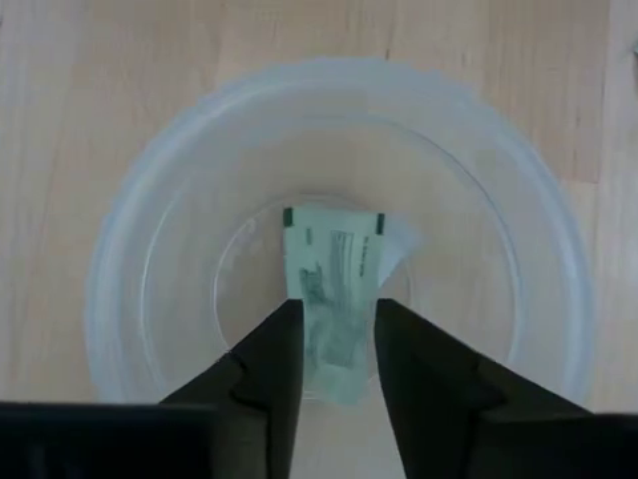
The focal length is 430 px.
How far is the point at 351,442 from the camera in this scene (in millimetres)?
133

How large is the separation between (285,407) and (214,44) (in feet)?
0.40

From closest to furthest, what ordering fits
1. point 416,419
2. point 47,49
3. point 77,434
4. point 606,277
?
point 77,434 → point 416,419 → point 47,49 → point 606,277

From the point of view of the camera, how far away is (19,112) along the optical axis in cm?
12.9

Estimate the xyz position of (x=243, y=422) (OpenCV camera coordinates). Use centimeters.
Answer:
(-0.8, 2.0, 4.6)

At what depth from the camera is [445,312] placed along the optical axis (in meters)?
0.15

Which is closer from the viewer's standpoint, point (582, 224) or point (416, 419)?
point (416, 419)

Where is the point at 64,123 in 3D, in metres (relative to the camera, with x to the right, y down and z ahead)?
(-0.082, -0.037, 0.132)

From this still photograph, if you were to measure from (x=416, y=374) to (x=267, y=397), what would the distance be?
2.9 cm

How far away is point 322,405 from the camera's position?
13.3 cm

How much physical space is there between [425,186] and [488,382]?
95 mm

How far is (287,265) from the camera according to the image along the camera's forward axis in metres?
0.13

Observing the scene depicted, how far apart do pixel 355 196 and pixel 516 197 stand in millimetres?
55

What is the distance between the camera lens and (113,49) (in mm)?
137

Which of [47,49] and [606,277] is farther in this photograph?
[606,277]

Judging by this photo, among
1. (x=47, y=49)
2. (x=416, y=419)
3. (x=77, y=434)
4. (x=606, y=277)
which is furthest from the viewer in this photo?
(x=606, y=277)

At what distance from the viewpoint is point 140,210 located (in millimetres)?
88

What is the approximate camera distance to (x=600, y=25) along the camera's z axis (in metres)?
0.17

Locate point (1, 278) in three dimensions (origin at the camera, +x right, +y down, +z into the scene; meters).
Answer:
(-0.097, 0.012, 0.124)

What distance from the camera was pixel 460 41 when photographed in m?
0.16

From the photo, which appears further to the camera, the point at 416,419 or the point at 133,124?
the point at 133,124

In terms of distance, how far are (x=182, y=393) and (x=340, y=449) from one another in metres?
0.09

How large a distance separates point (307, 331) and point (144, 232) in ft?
0.20
